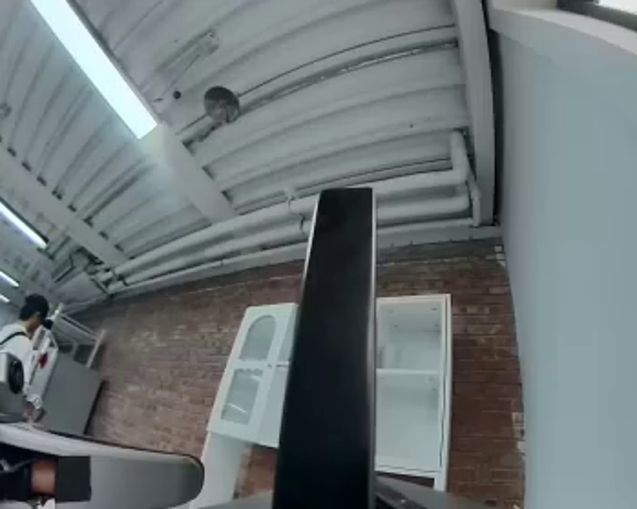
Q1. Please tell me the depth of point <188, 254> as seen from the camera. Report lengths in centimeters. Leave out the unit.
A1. 245

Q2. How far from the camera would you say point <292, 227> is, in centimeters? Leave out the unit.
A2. 191

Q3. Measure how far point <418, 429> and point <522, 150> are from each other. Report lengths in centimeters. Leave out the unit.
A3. 124

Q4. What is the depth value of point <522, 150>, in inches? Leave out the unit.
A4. 38

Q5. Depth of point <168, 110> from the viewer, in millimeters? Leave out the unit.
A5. 1945

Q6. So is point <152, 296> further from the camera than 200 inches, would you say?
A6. no

